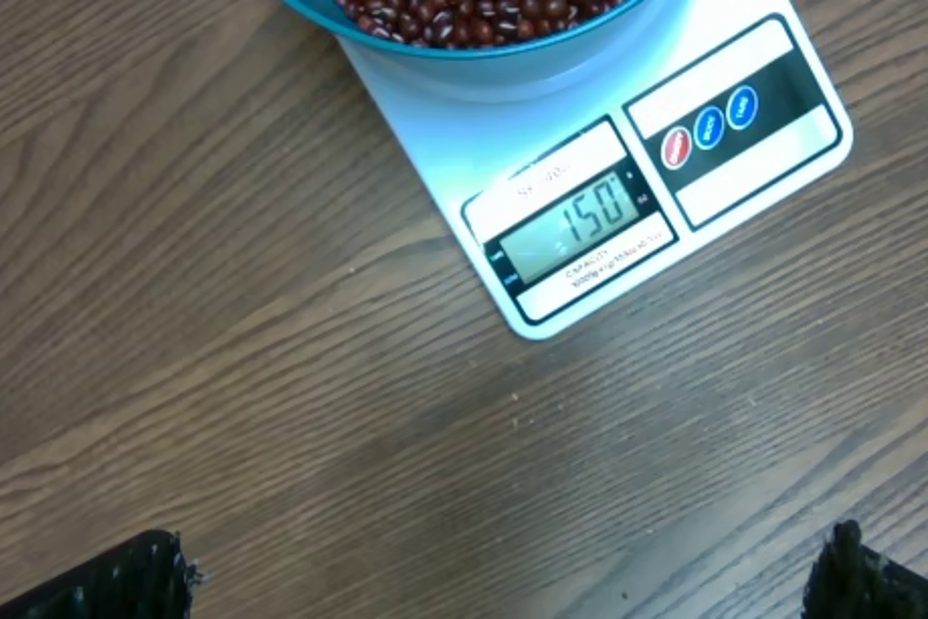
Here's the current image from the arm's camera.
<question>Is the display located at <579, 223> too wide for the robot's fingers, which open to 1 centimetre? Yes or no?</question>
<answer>yes</answer>
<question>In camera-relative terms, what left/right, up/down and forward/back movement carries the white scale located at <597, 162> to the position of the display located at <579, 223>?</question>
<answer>0.6 centimetres to the left; 2.2 centimetres down; 0.5 centimetres forward</answer>
